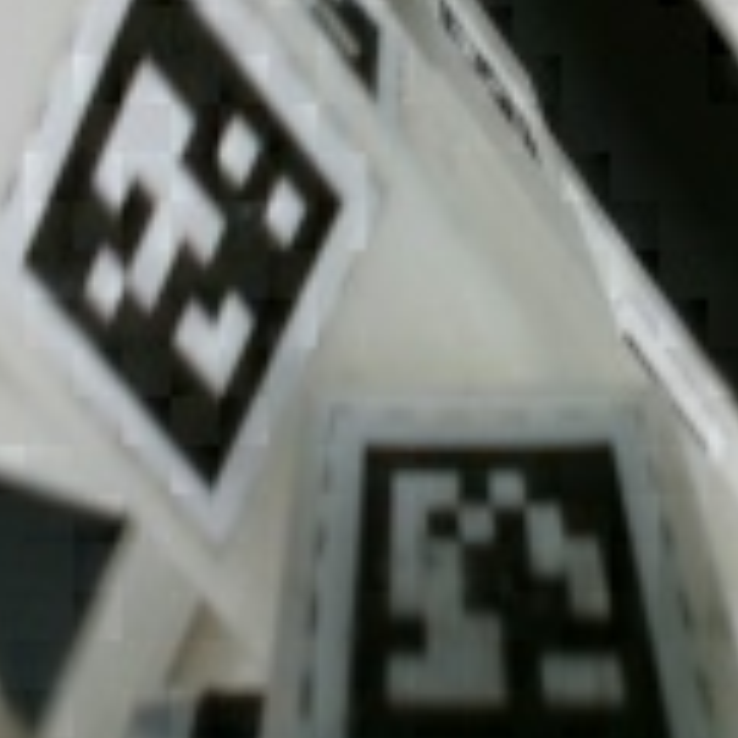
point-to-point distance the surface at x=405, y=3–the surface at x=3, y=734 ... 7.8cm
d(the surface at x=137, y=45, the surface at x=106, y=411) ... 2.0cm
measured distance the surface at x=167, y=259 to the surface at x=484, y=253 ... 2.8cm
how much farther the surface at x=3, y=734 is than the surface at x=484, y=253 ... 2.9cm
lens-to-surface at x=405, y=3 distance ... 14.5cm
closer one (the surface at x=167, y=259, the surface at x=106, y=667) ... the surface at x=167, y=259
